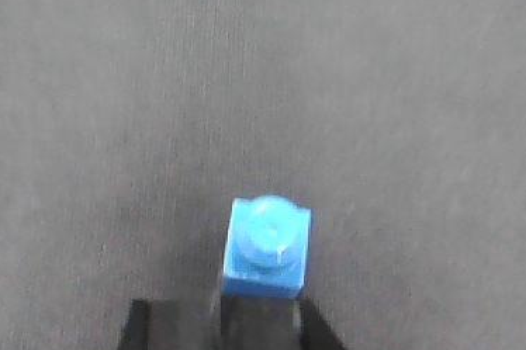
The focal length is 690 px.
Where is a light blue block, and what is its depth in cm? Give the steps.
Position in the image: (266, 252)
Edges: (226, 243), (306, 250)
Size in the image = √((306 − 226)² + (250 − 243)²) = 80 px
Actual size ≈ 3.0 cm
Distance from the camera = focal length × actual size / size in the image = 690 × 3.0 / 80 = 25.9 cm
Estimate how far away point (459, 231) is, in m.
0.32
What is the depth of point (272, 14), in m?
0.36
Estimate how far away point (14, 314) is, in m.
0.30
